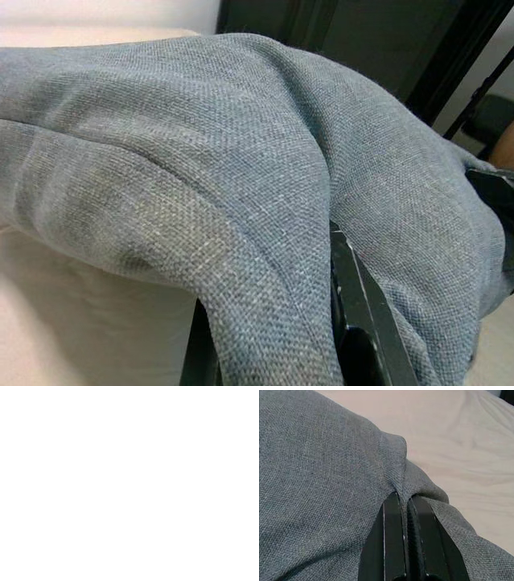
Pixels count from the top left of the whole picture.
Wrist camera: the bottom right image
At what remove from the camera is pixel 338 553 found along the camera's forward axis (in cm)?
9.6

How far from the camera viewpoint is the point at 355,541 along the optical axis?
0.324 feet

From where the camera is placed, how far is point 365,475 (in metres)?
0.115

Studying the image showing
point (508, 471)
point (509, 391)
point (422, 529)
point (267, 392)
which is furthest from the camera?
point (509, 391)

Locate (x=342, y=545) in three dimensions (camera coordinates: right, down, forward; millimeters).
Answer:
(-17, 23, 96)

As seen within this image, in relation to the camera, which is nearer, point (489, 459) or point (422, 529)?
point (422, 529)

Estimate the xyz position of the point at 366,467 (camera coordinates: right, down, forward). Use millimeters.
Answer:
(-10, -9, 118)

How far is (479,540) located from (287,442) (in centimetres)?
9.8

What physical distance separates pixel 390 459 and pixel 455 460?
0.424 metres

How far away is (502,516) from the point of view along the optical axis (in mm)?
403

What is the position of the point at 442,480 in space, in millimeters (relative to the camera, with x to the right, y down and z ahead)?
(106, -10, 472)

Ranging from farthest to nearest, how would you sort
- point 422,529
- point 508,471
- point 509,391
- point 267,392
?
point 509,391, point 508,471, point 267,392, point 422,529

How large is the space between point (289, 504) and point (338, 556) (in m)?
0.028

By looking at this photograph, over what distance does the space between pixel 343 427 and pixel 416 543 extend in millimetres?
76

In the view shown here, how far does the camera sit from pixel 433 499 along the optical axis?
12.6 centimetres

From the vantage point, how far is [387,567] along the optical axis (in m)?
0.073

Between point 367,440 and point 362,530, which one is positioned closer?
point 362,530

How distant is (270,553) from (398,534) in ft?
0.156

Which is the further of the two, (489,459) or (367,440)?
(489,459)

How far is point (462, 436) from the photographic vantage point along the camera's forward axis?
1.983 feet

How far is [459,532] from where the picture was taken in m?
0.113

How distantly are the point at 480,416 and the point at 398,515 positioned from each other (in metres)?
0.681

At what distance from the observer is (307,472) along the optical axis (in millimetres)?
106
